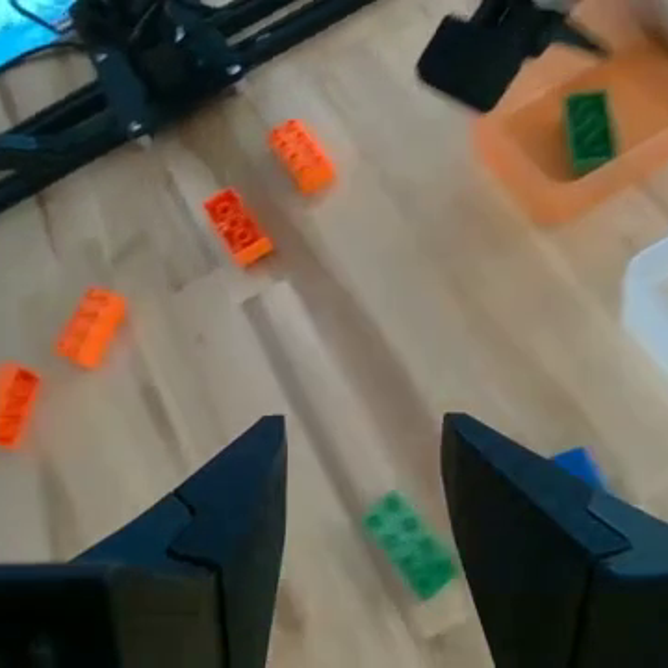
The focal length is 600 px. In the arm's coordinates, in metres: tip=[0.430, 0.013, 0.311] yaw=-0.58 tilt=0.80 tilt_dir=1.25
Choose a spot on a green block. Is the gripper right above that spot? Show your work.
Green block: pixel (416, 550)
Going straight down, the gripper lands at: (452, 551)
Gap right in the picture ≈ -0.023 m
Gap up in the picture ≈ 0.000 m
Picture right, in the arm's axes = (cos(yaw), sin(yaw)) = (cos(-0.58), sin(-0.58)) = (0.836, -0.548)
Picture up, in the arm's axes = (-sin(yaw), cos(yaw)) = (0.548, 0.836)
Move = gap right × picture right + gap up × picture up = -0.023 × (0.836, -0.548) + 0.000 × (0.548, 0.836) = (-0.019, 0.013) m
Goal = tip + move = (0.430, 0.013) + (-0.019, 0.013) = (0.411, 0.026) m
Distance to move = √((-0.019)² + 0.013²) = 0.023 m
Lined up (within 0.02 m)? 0.023 ≥ 0.02, so no
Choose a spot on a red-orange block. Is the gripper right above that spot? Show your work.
Red-orange block: pixel (8, 405)
Going straight down, the gripper lands at: (452, 551)
Gap right in the picture ≈ -0.332 m
Gap up in the picture ≈ 0.108 m
Picture right, in the arm's axes = (cos(yaw), sin(yaw)) = (cos(-0.58), sin(-0.58)) = (0.836, -0.548)
Picture up, in the arm's axes = (-sin(yaw), cos(yaw)) = (0.548, 0.836)
Move = gap right × picture right + gap up × picture up = -0.332 × (0.836, -0.548) + 0.108 × (0.548, 0.836) = (-0.218, 0.272) m
Goal = tip + move = (0.430, 0.013) + (-0.218, 0.272) = (0.212, 0.285) m
Distance to move = √((-0.218)² + 0.272²) = 0.349 m
Lined up (within 0.02 m)? 0.349 ≥ 0.02, so no
